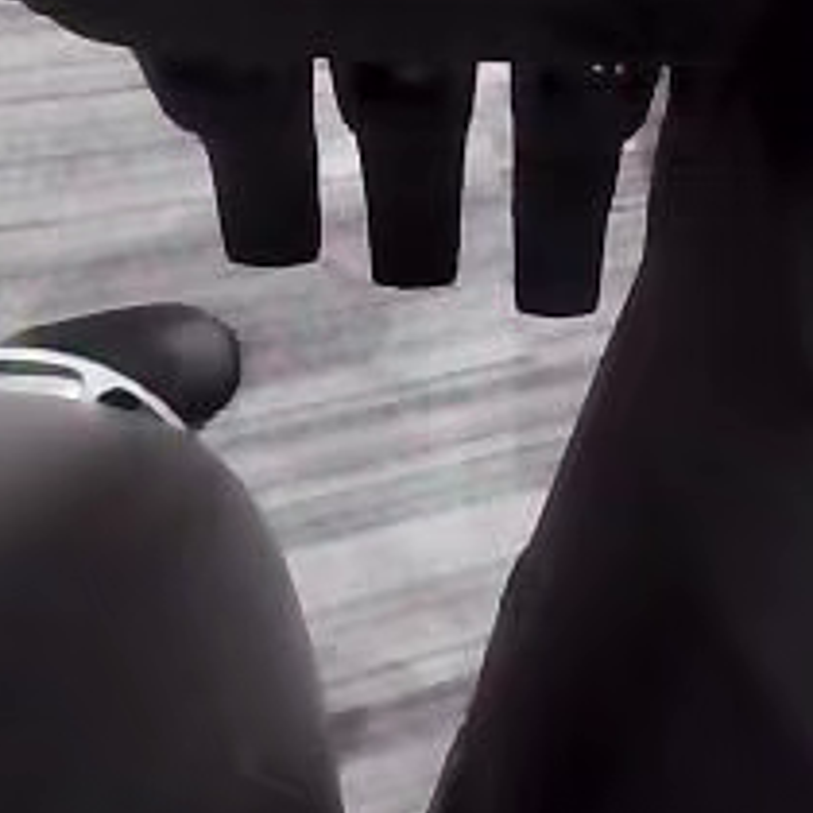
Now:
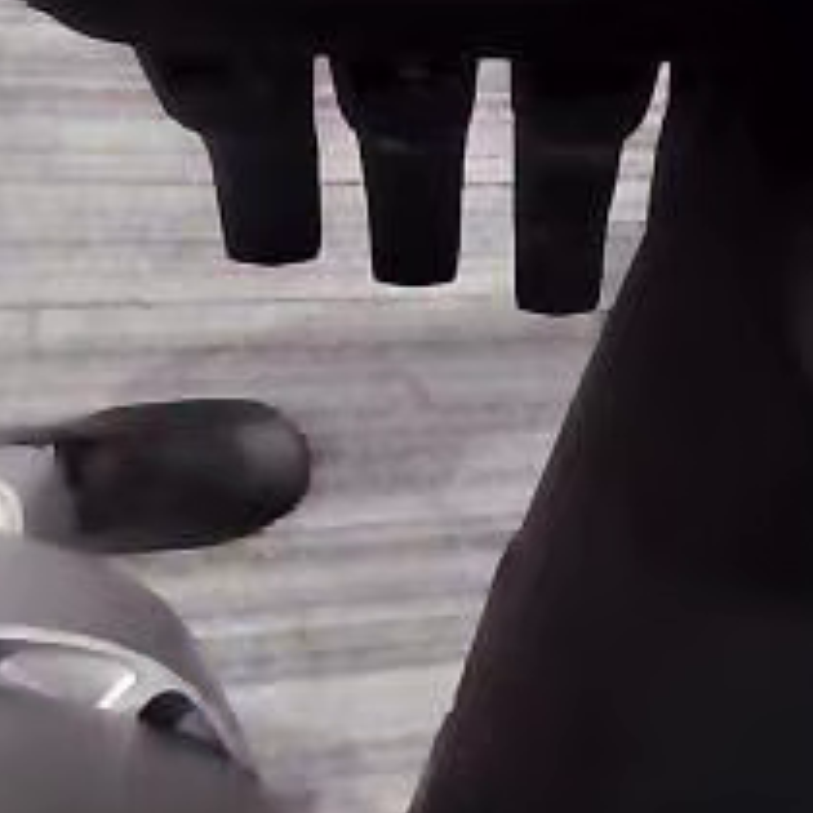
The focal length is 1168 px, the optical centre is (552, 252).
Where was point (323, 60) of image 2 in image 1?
on the gripper
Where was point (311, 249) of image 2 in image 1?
on the gripper
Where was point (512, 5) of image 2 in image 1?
on the gripper
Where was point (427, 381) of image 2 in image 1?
moved
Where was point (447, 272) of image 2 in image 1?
on the gripper
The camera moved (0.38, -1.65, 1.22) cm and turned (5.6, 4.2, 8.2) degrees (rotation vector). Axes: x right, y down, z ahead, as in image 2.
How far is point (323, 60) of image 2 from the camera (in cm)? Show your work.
Match in image 1: it moves with the camera, so can't triangulate
Depth ~ 6.2 cm
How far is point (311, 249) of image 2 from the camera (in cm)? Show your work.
Match in image 1: it moves with the camera, so can't triangulate
Depth ~ 5.9 cm
